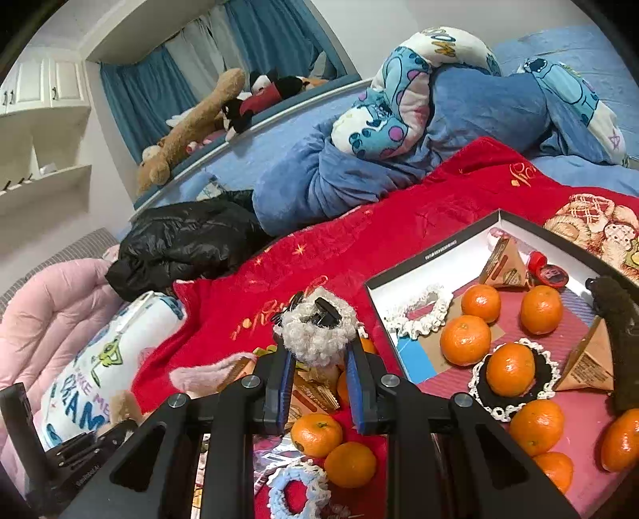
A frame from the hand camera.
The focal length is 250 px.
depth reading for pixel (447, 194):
40.4cm.
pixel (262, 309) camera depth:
42.4cm.
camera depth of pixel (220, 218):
73.1cm.
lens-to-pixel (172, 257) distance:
64.7cm.
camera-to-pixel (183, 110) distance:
141.8cm.
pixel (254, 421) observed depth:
6.4cm.
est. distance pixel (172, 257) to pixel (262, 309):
42.1cm.
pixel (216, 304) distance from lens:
54.0cm.
